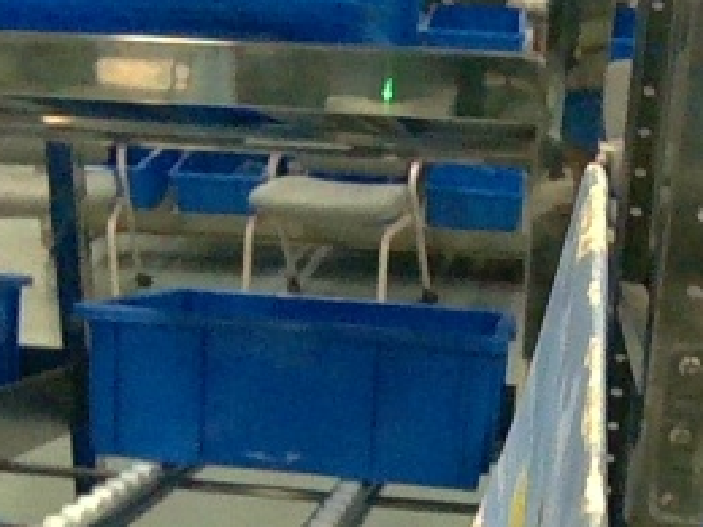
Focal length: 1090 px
Checking: how far is the spot at x=461, y=425 from the spot at x=63, y=387? Report lengths in cm. Leave out the unit. Answer: 59.6
I need to know: is the spot at x=144, y=439 nearer the camera than the spot at x=63, y=387 is? (Y/N) Answer: Y
Looking at this photo, would you say the spot at x=390, y=498 is nearer to the camera than the spot at x=552, y=198? (Y/N) Answer: N
Is the spot at x=490, y=377 more distant from the camera than 170 centimeters? (Y/N) Answer: N
In terms of distance to the camera, which is greater: the spot at x=33, y=79 or the spot at x=461, y=425? Answer: spot at x=461, y=425
If you stretched a string from the spot at x=144, y=439 straight to the spot at x=552, y=198, how long would it be? Report lengths in cm. Leave out the unit. Answer: 71.1
